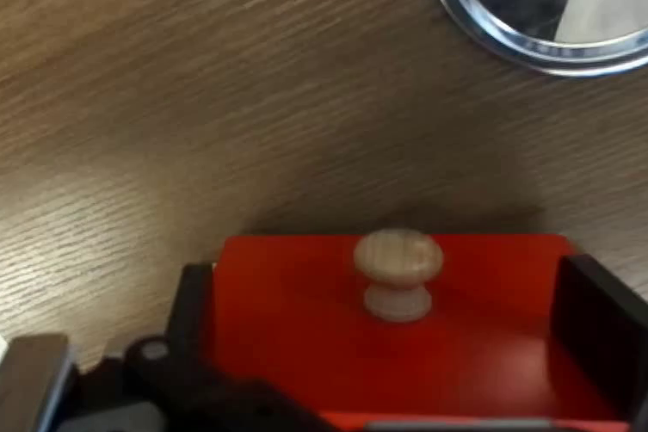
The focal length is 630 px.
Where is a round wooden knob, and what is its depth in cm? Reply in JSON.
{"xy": [397, 253], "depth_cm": 17.1}
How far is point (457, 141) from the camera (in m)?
0.214
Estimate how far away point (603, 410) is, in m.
0.135
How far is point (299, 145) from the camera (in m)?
0.223
